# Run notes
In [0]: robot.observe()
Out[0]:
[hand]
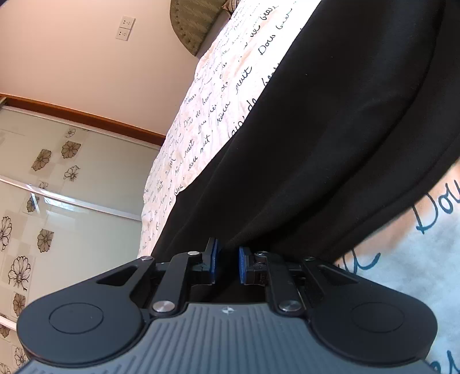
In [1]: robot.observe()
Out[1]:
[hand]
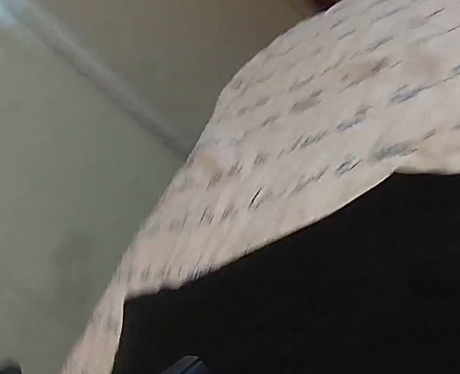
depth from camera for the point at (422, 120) 350 millimetres.
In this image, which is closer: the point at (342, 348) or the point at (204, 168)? The point at (342, 348).
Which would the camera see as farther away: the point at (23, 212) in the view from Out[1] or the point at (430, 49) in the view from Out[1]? The point at (23, 212) in the view from Out[1].
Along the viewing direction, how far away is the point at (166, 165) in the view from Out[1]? 1155 millimetres.
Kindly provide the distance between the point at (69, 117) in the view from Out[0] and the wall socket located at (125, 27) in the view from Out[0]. 869 millimetres.
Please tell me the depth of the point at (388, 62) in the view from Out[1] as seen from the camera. 460 millimetres.
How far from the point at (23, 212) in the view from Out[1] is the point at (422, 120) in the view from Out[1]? 812 millimetres.
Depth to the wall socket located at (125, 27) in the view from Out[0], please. 969 millimetres.
